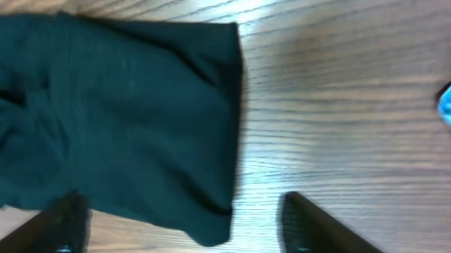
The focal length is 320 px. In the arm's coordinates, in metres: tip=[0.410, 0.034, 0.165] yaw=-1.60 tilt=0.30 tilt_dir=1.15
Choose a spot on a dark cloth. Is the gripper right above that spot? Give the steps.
Dark cloth: at (69, 103)
Going straight down, the gripper lands at: (244, 71)
Gap right in the picture ≈ -0.163 m
Gap up in the picture ≈ -0.043 m
Picture right, in the arm's axes = (cos(yaw), sin(yaw)) = (cos(-1.60), sin(-1.60)) = (-0.029, -1.000)
Picture up, in the arm's axes = (-sin(yaw), cos(yaw)) = (1.000, -0.029)
Move = gap right × picture right + gap up × picture up = -0.163 × (-0.029, -1.000) + (-0.043) × (1.000, -0.029) = (-0.038, 0.164) m
New position = tip + move = (0.410, 0.034) + (-0.038, 0.164) = (0.372, 0.198) m
Distance to move = √((-0.038)² + 0.164²) = 0.168 m
Lined up (within 0.02 m)? 0.168 ≥ 0.02, so no
